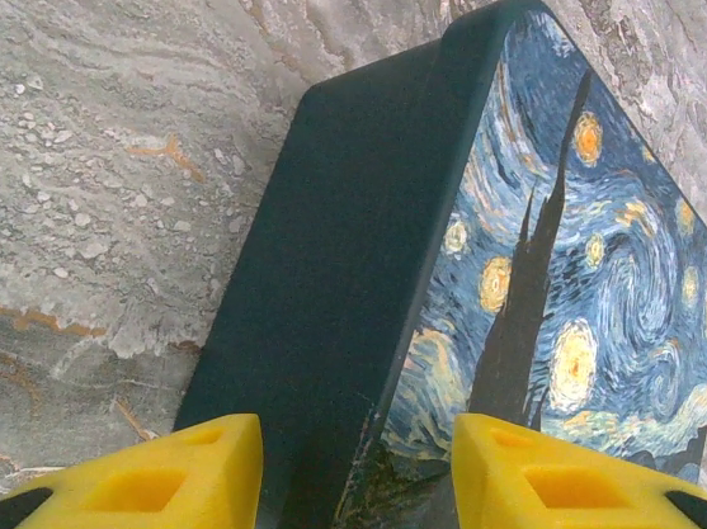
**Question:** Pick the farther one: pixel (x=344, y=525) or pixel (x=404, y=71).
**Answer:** pixel (x=404, y=71)

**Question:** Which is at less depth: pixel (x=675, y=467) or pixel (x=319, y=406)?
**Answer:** pixel (x=319, y=406)

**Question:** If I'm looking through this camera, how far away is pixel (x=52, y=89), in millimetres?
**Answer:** around 113 mm

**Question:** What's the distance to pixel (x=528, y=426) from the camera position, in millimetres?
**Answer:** around 113 mm

